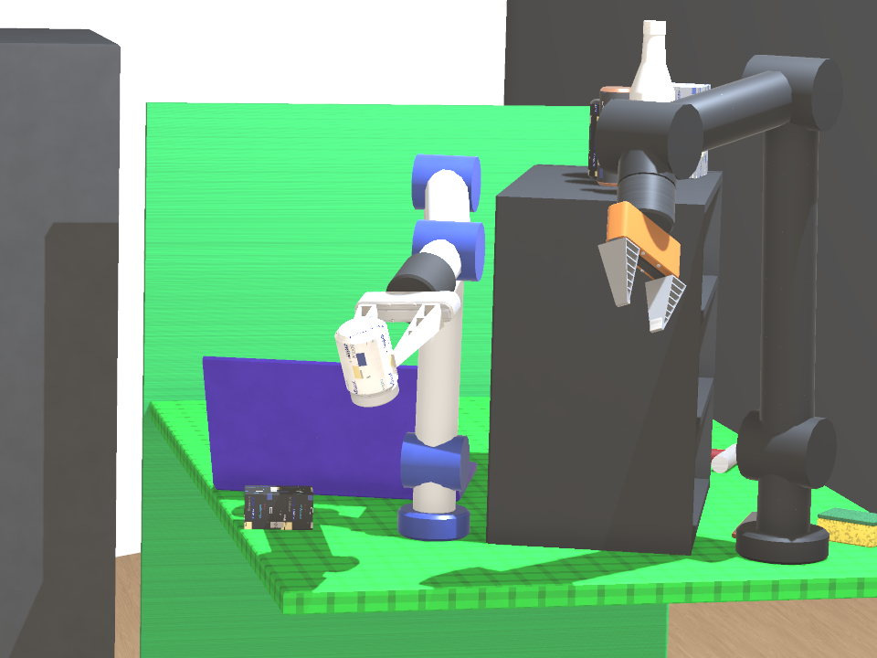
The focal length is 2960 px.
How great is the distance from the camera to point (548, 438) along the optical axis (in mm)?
3918

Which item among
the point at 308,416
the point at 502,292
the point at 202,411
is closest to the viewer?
the point at 502,292

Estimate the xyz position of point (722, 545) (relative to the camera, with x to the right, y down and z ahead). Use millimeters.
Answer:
(382, 291, 3981)

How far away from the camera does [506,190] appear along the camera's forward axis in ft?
12.990

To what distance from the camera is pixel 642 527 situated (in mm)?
3917

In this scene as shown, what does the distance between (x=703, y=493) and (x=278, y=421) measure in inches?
24.43

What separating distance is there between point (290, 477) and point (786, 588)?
0.790 m

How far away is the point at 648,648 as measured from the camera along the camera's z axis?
5.210 m

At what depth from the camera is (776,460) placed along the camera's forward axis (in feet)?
12.696

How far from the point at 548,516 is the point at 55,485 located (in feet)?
4.867

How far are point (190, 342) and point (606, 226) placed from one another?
126.4 cm

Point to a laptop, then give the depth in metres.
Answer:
(305,429), 4.173 metres

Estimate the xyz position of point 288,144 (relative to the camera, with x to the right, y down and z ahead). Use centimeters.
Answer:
(-25.1, -30.7, 493.2)

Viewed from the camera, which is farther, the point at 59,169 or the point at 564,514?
the point at 59,169

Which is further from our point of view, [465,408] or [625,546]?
[465,408]

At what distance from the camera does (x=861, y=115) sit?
25.207 feet

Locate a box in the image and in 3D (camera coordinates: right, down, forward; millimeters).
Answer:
(278,507), at (-217, 241, 3998)

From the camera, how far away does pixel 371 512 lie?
4.129 meters

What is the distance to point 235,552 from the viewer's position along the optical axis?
5.020 metres
